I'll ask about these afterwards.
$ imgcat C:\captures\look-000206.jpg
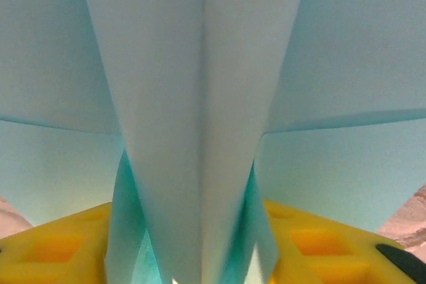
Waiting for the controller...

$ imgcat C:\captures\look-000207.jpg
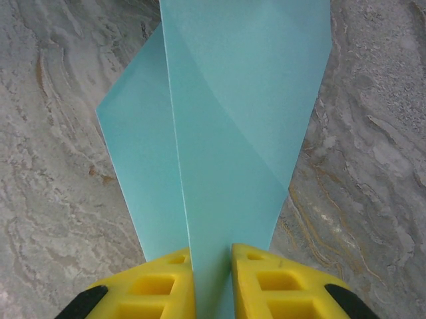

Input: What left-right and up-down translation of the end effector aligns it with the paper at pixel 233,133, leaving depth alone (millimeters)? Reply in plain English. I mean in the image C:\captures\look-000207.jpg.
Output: 7 mm right and 37 mm up.
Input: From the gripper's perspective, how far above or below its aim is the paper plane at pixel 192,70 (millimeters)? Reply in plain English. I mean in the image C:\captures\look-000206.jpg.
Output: Should be 46 mm up.
